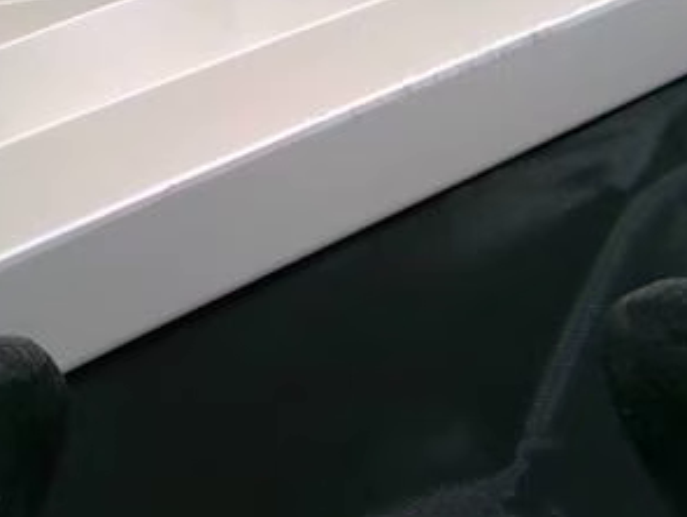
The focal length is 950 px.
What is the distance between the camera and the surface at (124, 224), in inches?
7.1 inches
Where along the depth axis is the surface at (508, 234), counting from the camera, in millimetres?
235 millimetres
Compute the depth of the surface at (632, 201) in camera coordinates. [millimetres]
235 millimetres
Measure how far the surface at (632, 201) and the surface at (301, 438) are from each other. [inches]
4.1 inches
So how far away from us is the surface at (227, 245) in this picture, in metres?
0.201 metres
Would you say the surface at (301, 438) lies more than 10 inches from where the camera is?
no
